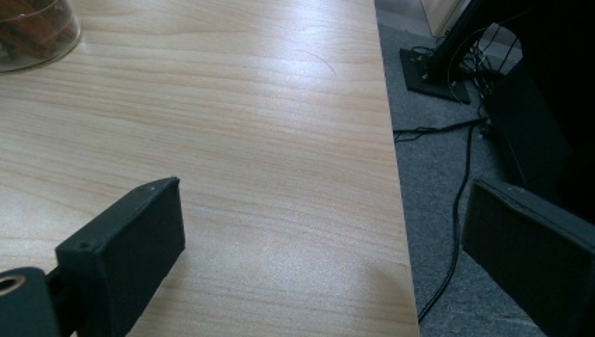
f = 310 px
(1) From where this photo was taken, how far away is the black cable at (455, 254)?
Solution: ~34 in
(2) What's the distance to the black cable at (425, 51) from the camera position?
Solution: ~56 in
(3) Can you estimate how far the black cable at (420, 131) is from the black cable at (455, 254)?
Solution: ~18 in
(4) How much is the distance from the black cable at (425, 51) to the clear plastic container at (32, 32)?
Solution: ~62 in
